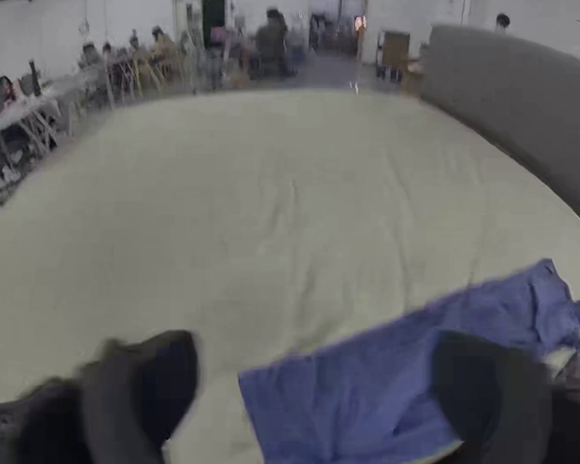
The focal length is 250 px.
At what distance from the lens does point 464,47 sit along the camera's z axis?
828 mm

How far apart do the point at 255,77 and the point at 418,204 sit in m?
4.459

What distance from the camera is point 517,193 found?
573 millimetres

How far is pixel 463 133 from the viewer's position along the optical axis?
36.66 inches

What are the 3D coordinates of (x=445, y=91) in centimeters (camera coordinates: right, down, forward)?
(86.2, -78.2, 107.4)

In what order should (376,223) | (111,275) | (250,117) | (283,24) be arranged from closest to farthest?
(111,275)
(376,223)
(250,117)
(283,24)

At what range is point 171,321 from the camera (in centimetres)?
31.8

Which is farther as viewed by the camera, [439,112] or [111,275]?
[439,112]

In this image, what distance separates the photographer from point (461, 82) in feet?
3.082

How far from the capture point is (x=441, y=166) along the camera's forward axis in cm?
66.4

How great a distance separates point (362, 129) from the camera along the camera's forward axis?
85.2 centimetres

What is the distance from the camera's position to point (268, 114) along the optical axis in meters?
0.952

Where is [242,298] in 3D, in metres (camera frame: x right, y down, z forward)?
(-0.068, 0.095, 0.351)

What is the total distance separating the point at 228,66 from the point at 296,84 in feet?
4.403

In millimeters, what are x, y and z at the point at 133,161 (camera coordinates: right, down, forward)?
(-490, -209, 668)

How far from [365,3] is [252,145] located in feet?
24.929

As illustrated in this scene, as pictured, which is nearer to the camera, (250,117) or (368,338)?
(368,338)

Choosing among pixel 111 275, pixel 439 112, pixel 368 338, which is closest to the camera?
pixel 368 338

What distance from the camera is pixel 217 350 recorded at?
29.3 cm

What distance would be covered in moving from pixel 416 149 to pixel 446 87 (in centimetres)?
75.2

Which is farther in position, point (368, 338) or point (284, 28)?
point (284, 28)

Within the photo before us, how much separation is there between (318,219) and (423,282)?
0.222 m

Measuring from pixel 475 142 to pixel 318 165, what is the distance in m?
0.786
